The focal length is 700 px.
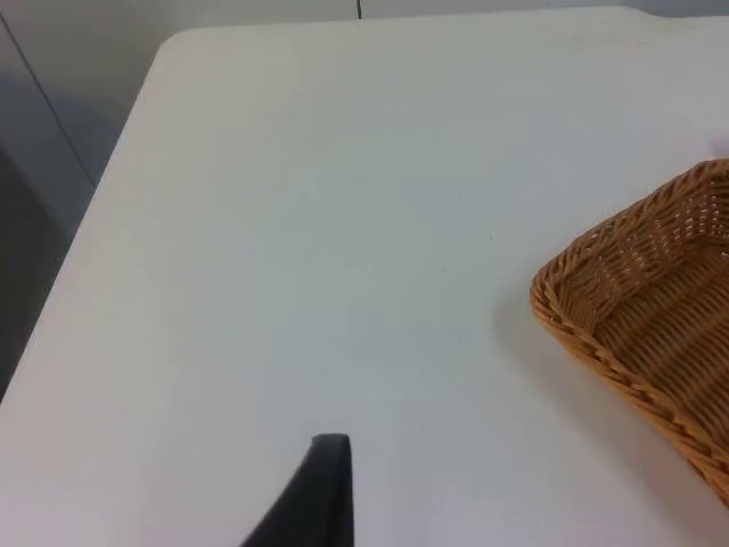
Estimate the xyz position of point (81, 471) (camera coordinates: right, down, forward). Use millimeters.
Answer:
(-184, 118, 451)

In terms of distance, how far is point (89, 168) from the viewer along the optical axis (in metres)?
1.026

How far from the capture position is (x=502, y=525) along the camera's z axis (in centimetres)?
40.2

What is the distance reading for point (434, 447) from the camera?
0.437m

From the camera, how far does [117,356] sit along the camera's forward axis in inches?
19.99

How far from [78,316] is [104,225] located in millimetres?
99

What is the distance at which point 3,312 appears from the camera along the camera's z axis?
1066 millimetres

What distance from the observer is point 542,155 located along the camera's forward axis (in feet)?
1.988

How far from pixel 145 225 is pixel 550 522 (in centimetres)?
39.9

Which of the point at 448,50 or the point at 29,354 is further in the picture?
the point at 448,50

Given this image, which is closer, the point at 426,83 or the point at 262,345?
the point at 262,345

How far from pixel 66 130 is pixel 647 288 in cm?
81.4

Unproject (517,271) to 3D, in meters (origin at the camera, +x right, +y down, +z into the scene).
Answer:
(0.111, -0.011, 0.523)

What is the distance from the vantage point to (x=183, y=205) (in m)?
0.609

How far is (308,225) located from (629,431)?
291 mm

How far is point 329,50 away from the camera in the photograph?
75.1 centimetres

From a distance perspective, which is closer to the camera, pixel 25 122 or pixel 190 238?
pixel 190 238

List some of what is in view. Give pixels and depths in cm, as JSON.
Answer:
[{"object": "basket", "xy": [639, 331], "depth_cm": 46.4}]
